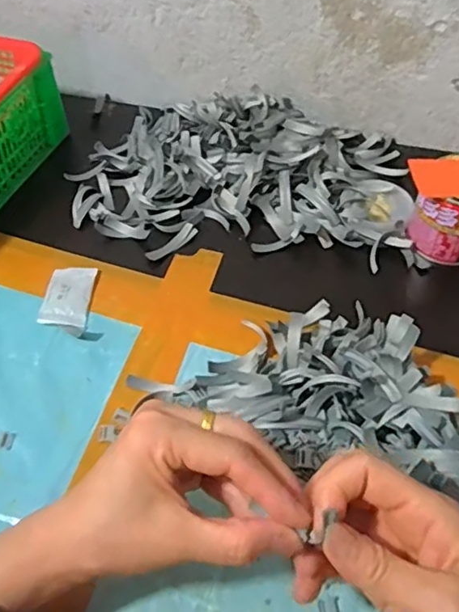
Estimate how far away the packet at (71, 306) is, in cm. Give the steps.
Opposite edges: (89, 268), (74, 337)
True size ≈ 6.1 cm
Apparent size = √((89 − 74)² + (337 − 268)²) = 71 px
Focal length ≈ 580 px
Distance from the camera = focal length × true size / apparent size = 580 × 6.1 / 71 = 49.8 cm
